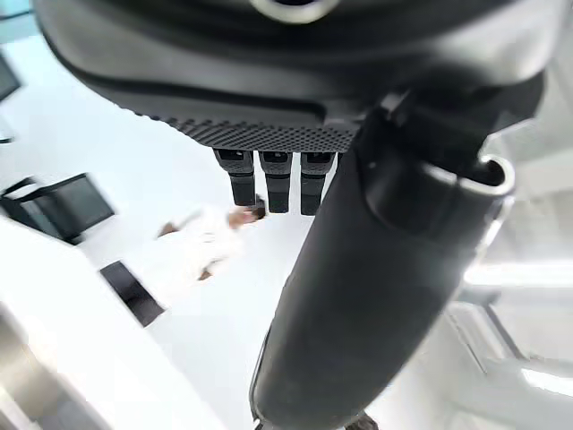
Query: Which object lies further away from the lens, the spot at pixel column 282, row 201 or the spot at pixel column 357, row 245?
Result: The spot at pixel column 282, row 201.
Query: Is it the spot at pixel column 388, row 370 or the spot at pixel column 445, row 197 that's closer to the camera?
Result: The spot at pixel column 445, row 197.
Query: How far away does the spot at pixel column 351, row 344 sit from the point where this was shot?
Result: Approximately 6.6 cm.
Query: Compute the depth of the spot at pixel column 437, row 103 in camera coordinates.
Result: Approximately 4.7 cm.
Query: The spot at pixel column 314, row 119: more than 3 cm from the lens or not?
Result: Yes.
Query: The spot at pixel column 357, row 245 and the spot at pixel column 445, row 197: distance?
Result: Approximately 1.8 cm.
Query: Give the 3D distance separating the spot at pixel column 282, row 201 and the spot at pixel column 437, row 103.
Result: Approximately 14.4 cm.
